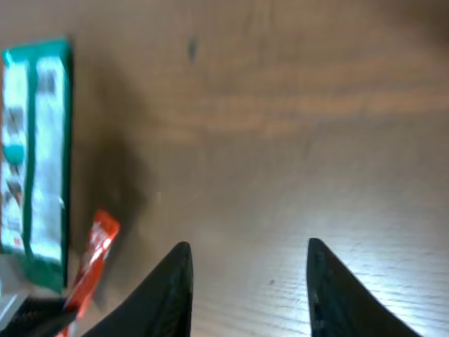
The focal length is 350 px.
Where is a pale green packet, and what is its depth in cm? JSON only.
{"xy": [36, 86], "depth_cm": 42.2}
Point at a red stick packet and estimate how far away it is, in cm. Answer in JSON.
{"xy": [105, 225], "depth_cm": 35.1}
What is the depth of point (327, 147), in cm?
25.9
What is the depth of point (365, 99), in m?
0.25
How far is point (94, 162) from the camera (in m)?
0.39
